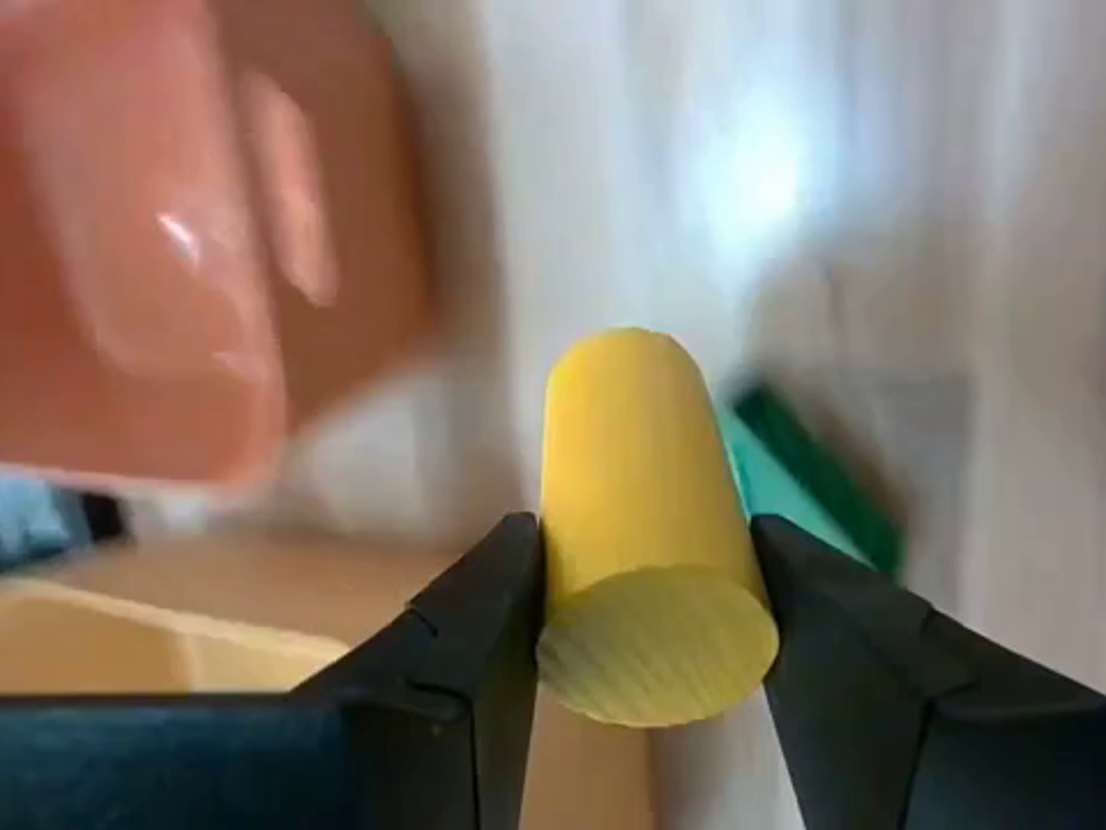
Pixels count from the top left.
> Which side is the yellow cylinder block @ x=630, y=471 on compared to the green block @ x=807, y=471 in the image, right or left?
left
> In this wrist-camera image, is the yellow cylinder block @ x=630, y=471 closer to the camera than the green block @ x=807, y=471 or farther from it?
closer
